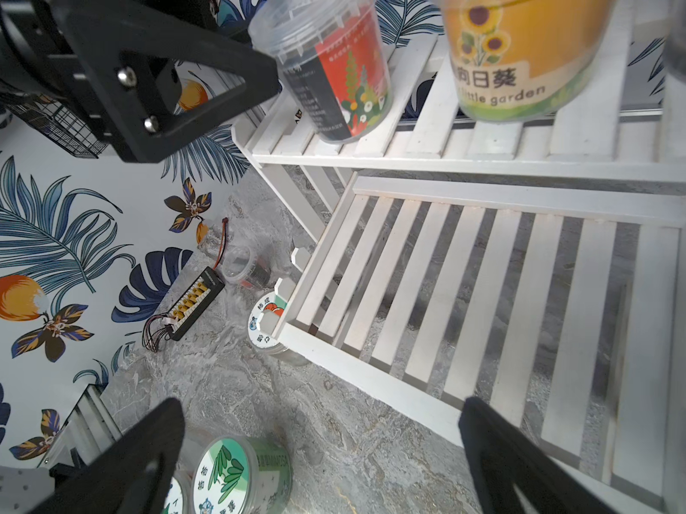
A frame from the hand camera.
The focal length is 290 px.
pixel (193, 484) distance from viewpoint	32 cm.
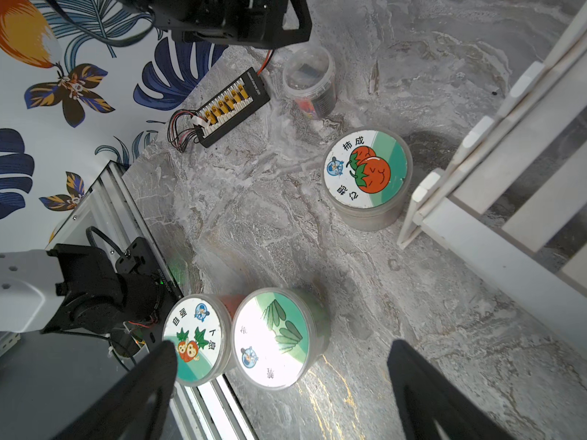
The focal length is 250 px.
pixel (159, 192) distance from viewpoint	43 cm.
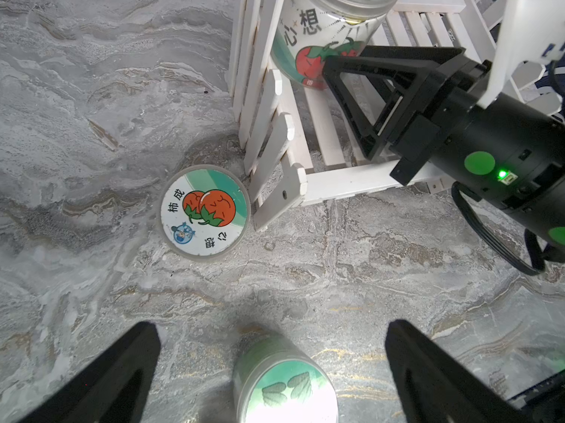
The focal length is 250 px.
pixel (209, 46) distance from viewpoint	36 cm.
